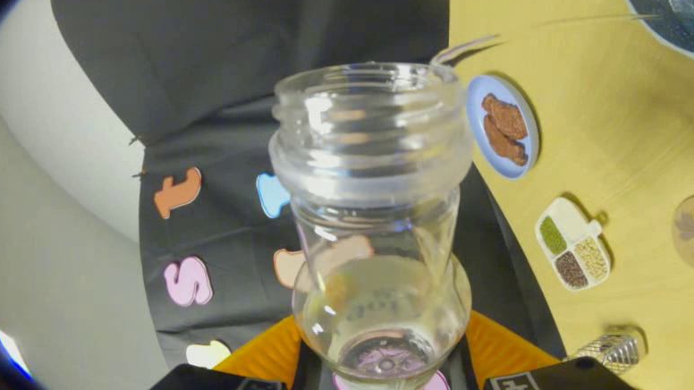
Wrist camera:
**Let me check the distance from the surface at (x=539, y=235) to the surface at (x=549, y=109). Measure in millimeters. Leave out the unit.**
260

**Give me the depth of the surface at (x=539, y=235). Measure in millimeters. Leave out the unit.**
433

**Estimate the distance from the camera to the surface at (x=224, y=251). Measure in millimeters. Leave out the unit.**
886

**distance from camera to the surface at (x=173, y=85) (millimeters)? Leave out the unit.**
783

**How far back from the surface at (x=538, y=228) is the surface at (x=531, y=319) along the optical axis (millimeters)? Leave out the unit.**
174

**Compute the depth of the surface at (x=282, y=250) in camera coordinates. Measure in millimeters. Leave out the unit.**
837

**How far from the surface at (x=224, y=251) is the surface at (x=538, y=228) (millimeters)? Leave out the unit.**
878

